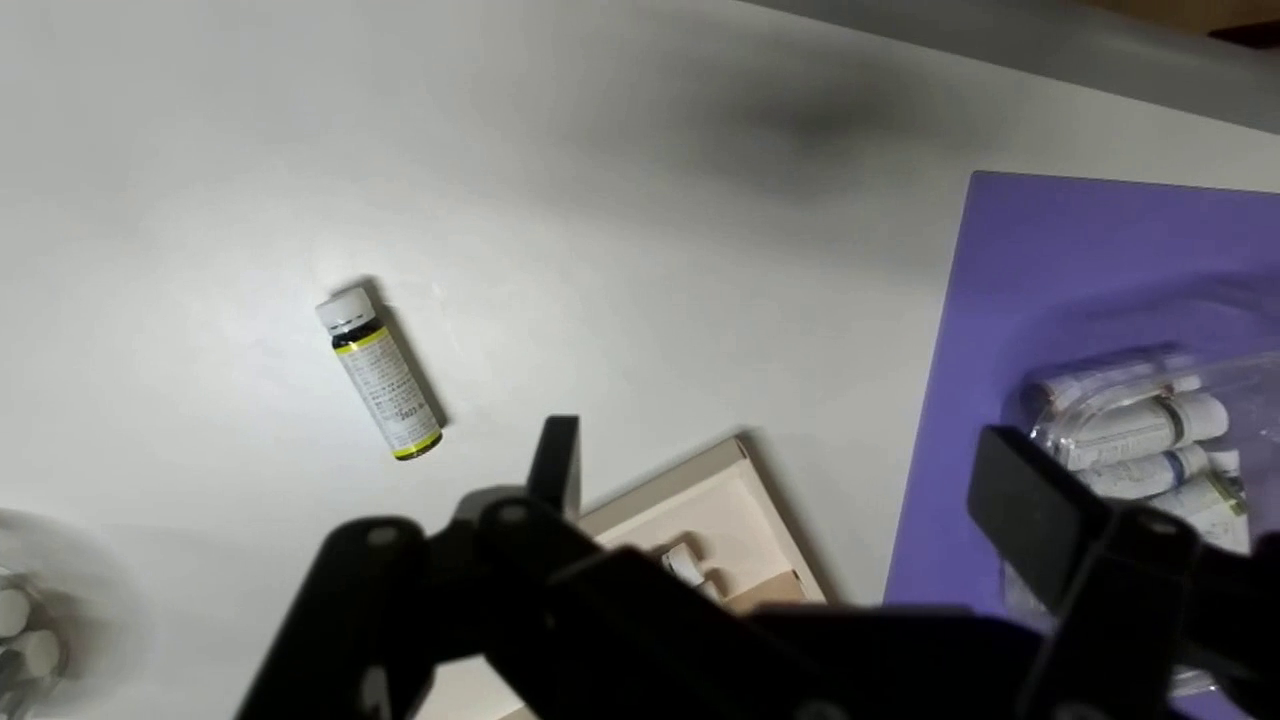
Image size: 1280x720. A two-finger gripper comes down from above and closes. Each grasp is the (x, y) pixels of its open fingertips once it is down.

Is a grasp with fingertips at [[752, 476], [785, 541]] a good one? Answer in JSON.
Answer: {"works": false, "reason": "too_narrow"}

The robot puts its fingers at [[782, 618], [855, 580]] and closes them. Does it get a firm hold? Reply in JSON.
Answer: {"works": false, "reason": "slips"}

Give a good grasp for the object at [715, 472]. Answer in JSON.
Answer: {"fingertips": [[752, 536], [807, 516]]}

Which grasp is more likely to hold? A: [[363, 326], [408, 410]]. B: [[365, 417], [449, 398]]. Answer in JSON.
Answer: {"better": "B", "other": "too_narrow"}

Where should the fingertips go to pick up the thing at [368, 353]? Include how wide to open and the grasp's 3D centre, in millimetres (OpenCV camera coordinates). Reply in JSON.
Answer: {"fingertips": [[342, 388], [430, 349]], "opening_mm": 44, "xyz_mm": [-118, 3, 334]}

